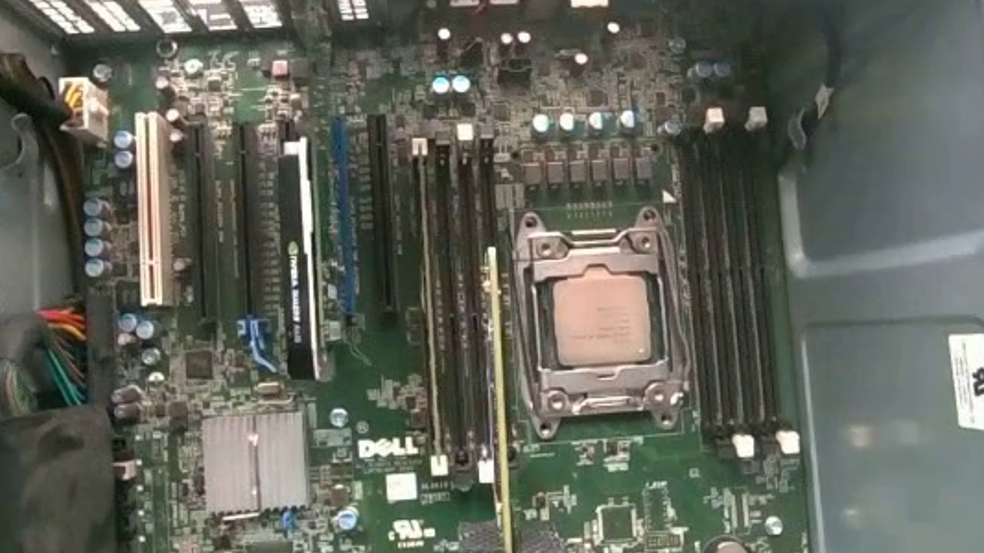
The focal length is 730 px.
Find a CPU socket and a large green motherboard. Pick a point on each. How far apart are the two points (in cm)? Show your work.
CPU socket: pixel (601, 341), depth ≈ 33.0 cm
Large green motherboard: pixel (306, 417), depth ≈ 32.7 cm
Gap across the image ≈ 13.7 cm
Depth gap = 33.0 - 32.7 = 0.3 cm
Total distance = √(gap across the image² + depth gap²) = √(13.7² + 0.3²) = 13.7 cm
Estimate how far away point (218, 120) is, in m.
0.337
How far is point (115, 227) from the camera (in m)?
0.329
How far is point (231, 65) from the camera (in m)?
0.339
